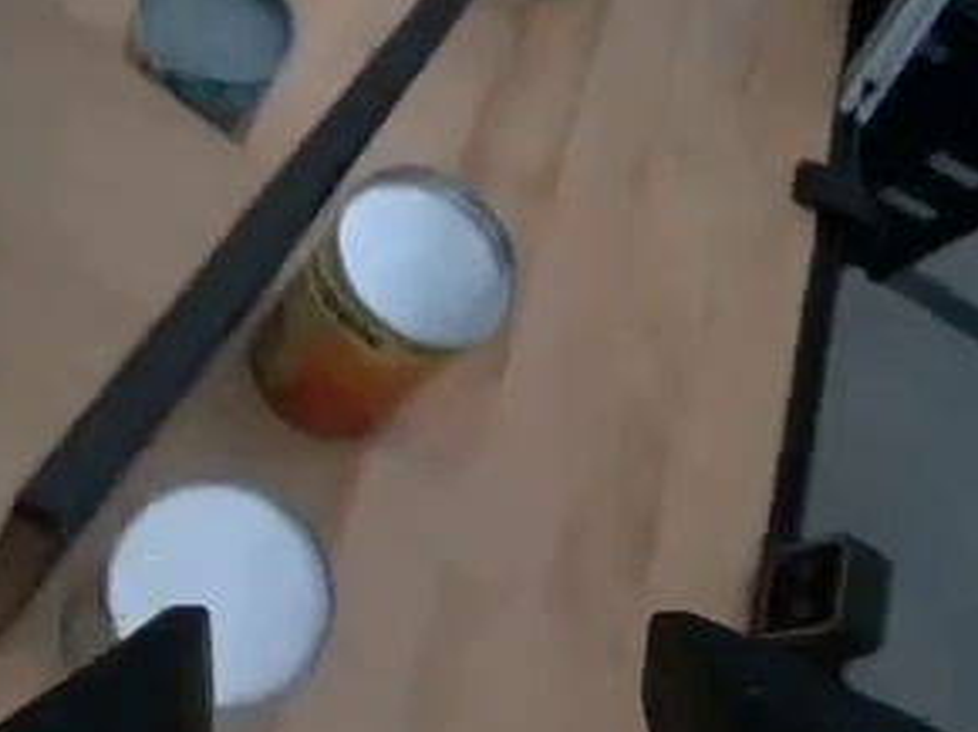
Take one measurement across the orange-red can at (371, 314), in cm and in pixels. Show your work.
Actual size ≈ 11.3 cm
Edges: (275, 410), (483, 203)
Apparent size = √((483 - 275)² + (410 - 203)²) = 293 px
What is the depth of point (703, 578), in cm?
49.8
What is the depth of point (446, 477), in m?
0.462
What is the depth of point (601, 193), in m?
0.544
